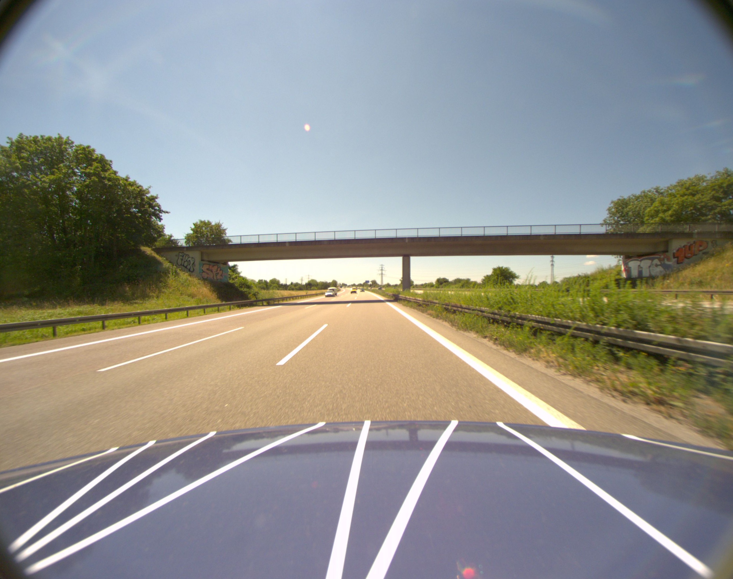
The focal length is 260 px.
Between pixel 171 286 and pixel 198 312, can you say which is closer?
pixel 198 312

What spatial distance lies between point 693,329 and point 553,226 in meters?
29.0

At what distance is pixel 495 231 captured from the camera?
27.9m

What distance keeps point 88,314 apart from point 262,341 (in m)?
18.2

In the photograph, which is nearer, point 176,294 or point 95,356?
point 95,356

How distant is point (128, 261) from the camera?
97.0ft

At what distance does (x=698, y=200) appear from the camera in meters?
33.3

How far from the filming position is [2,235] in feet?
71.3

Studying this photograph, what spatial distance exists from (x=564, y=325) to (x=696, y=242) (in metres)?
34.6

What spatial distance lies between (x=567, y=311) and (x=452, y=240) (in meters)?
23.4

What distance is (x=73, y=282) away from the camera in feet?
81.4

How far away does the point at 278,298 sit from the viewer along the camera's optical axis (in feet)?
122

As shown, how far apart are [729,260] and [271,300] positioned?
50.2 m

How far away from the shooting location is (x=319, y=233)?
1194 inches

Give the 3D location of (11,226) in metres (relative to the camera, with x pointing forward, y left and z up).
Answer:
(23.55, 32.61, 6.02)

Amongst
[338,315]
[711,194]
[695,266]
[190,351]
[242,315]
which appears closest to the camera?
[190,351]

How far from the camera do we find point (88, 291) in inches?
980

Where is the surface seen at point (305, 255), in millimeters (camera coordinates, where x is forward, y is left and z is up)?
(32684, 7891, 4729)

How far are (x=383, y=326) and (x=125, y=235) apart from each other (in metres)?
36.7

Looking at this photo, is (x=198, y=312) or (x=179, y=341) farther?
(x=198, y=312)

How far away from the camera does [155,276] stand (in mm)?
27870

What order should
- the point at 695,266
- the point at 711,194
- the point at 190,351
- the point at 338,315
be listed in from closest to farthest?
the point at 190,351
the point at 338,315
the point at 695,266
the point at 711,194

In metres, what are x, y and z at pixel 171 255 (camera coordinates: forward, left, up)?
(33.23, 25.33, 4.69)
